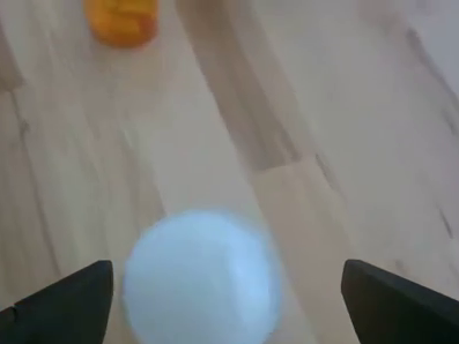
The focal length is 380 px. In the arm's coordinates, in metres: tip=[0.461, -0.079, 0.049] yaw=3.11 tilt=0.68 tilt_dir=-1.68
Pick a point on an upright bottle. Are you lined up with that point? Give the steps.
Upright bottle: at (204, 290)
Spot straight below the gripper: (230, 273)
Offset right in the picture: about -0.008 m
Offset up in the picture: about -0.005 m
Picture right, in the arm's axes = (cos(yaw), sin(yaw)) = (cos(3.11), sin(3.11)) = (-1.000, 0.032)
Picture up, in the arm's axes = (-sin(yaw), cos(yaw)) = (-0.032, -1.000)
Move = offset right * picture right + offset up * picture up = -0.008 * (-1.000, 0.032) + (-0.005) * (-0.032, -1.000) = (0.008, 0.005) m
Goal = tip + move = (0.461, -0.079) + (0.008, 0.005) = (0.469, -0.074) m
Distance to move = sqrt(0.008^2 + 0.005^2) = 0.009 m
Lined up (within 0.02 m)? 0.009 < 0.02, so yes
